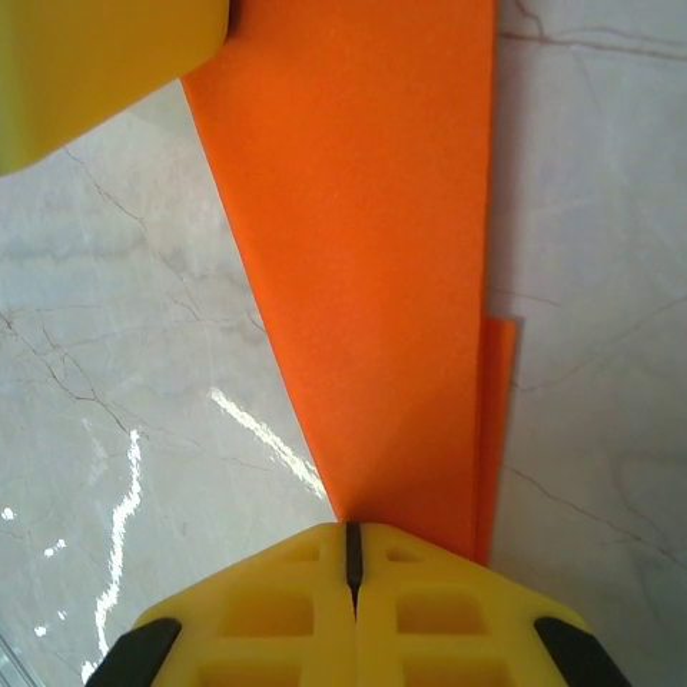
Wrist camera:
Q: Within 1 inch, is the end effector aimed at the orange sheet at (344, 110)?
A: No
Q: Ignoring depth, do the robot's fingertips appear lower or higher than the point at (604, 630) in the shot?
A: Higher
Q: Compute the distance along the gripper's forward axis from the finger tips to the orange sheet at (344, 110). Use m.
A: Approximately 0.008 metres
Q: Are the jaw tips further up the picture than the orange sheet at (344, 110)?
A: No
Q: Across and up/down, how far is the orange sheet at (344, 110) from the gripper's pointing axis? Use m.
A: Left: 0.002 metres, then up: 0.068 metres
